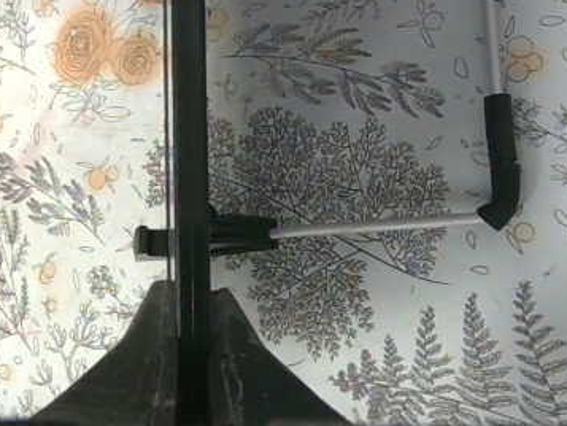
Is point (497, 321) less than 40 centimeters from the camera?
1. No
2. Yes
2
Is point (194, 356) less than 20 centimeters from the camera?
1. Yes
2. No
1
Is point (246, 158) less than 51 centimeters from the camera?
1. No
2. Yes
2
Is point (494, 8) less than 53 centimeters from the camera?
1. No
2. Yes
2
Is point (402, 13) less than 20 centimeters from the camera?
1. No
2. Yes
1
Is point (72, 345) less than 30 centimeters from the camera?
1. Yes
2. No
2
